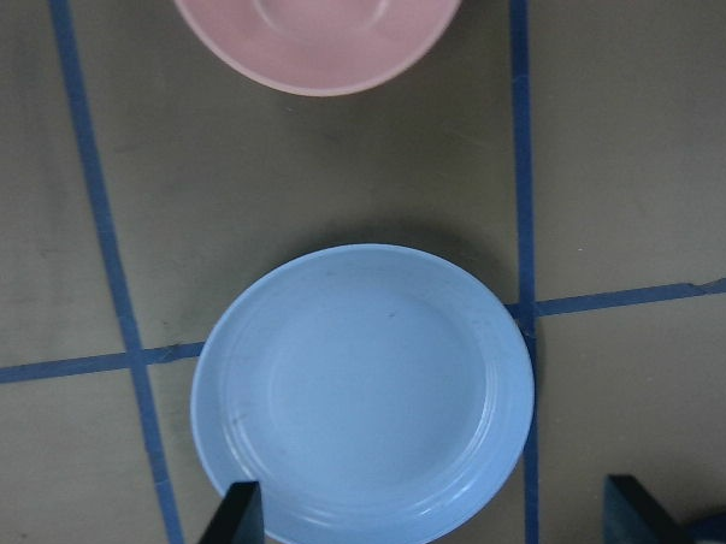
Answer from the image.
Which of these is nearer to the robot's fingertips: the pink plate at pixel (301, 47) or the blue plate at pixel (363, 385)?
the blue plate

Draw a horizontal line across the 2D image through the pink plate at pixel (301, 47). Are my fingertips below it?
yes

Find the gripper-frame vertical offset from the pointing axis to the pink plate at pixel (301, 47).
up 0.166 m

